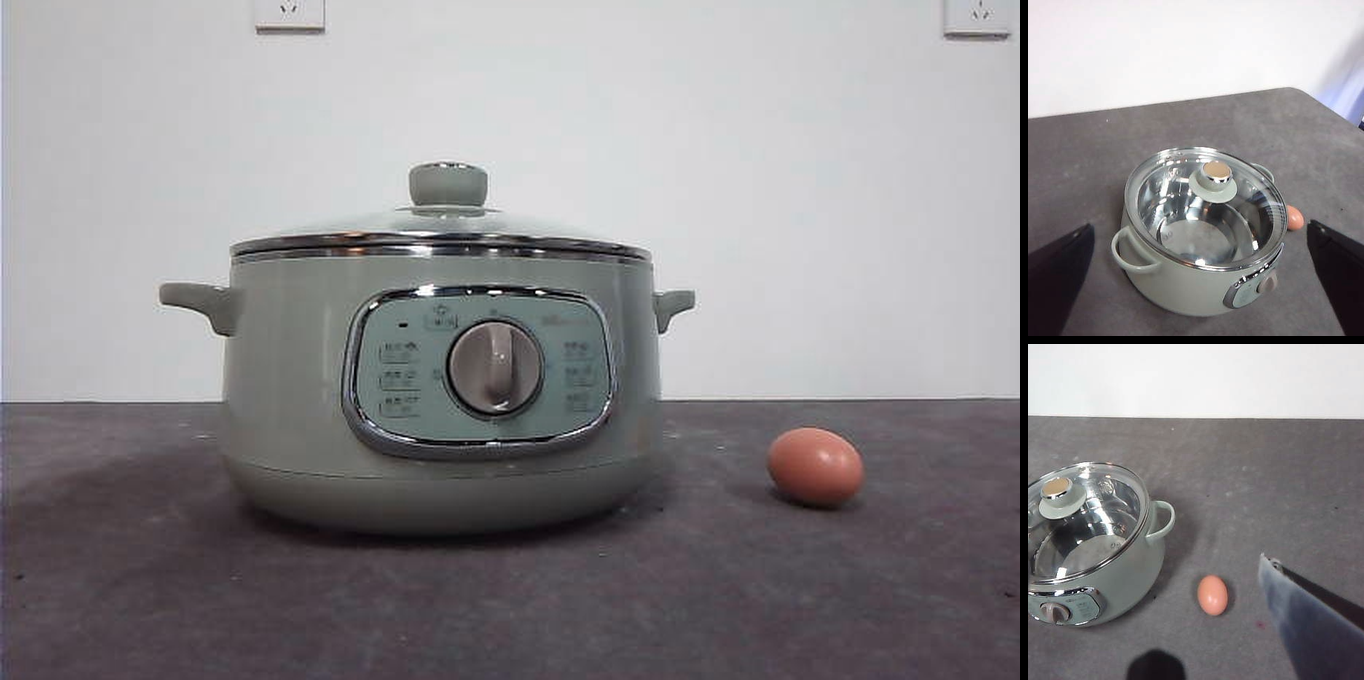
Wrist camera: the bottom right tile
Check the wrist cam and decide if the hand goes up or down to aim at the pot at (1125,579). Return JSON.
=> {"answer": "down"}
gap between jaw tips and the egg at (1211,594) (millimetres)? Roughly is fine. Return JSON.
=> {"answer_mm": 361}
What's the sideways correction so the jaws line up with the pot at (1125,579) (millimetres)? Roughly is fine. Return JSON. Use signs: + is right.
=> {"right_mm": -36}
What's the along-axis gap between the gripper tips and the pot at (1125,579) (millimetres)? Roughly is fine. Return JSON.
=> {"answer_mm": 265}
